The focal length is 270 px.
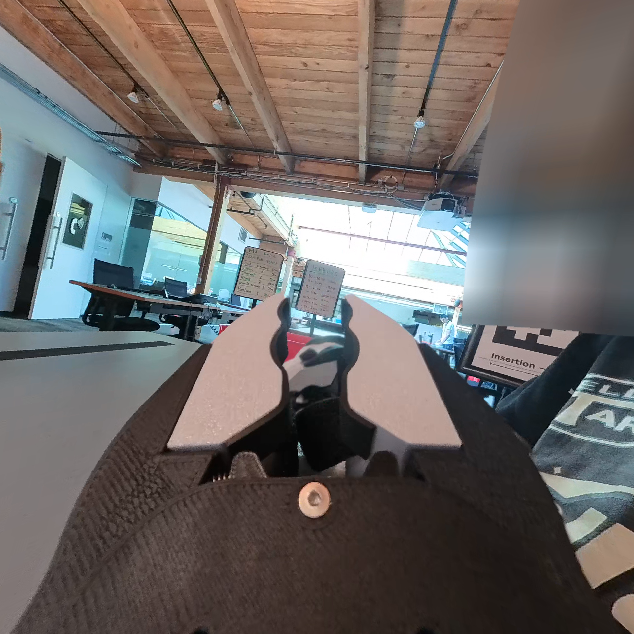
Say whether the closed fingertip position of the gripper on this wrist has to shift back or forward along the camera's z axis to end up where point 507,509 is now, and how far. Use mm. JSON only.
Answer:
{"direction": "back", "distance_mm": 92}

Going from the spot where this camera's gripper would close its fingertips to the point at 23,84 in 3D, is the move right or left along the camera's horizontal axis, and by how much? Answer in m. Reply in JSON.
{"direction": "left", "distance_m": 3.516}

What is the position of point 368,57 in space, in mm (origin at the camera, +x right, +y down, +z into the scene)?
(451, -2260, 2320)

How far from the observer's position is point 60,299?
4167mm

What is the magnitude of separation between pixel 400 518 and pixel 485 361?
2.130 ft

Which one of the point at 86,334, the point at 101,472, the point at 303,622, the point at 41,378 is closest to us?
the point at 303,622

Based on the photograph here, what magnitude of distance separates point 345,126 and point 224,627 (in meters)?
4.392

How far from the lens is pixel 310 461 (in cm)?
27.5

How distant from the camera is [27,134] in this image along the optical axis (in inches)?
138.94

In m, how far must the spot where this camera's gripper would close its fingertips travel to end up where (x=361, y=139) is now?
3.925

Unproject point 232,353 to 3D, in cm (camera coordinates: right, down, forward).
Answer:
(-2.8, 1.2, 9.0)

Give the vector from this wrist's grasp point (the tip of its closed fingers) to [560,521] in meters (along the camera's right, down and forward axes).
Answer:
(0.046, 0.048, -0.094)

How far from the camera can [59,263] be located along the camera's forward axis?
4.058 m

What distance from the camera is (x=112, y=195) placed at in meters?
4.796

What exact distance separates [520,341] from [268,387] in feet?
2.163

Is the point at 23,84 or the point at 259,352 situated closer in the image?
the point at 259,352

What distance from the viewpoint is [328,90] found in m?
3.069

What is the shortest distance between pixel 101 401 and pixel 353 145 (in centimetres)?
450.7

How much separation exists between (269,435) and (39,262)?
544.3 cm

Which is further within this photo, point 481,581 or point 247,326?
point 247,326

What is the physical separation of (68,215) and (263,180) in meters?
3.051

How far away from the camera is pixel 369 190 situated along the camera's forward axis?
431.6cm

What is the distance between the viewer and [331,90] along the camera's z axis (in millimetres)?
3062

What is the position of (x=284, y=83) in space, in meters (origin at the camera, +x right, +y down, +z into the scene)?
(-0.374, -2.714, 3.090)

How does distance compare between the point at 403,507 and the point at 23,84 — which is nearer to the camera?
the point at 403,507

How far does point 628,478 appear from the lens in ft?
0.556

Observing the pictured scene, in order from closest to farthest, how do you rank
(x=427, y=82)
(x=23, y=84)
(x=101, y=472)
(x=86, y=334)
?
(x=101, y=472) < (x=86, y=334) < (x=427, y=82) < (x=23, y=84)
